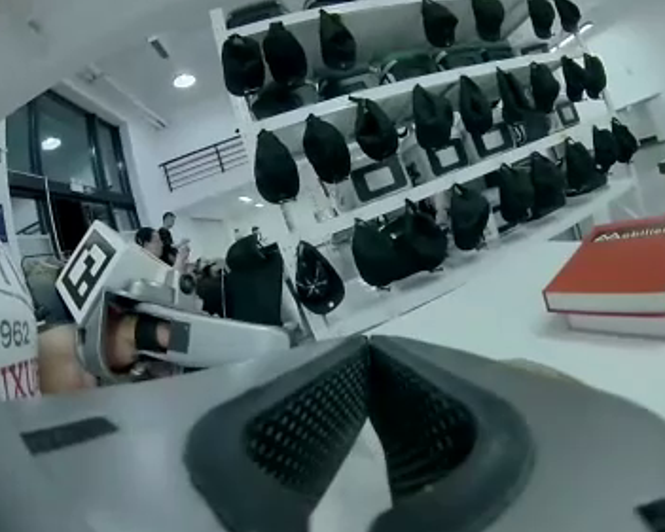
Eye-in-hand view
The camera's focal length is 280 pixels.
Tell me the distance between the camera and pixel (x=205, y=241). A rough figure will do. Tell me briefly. About 6.18 metres.
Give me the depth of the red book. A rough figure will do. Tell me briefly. About 0.26 metres from the camera.
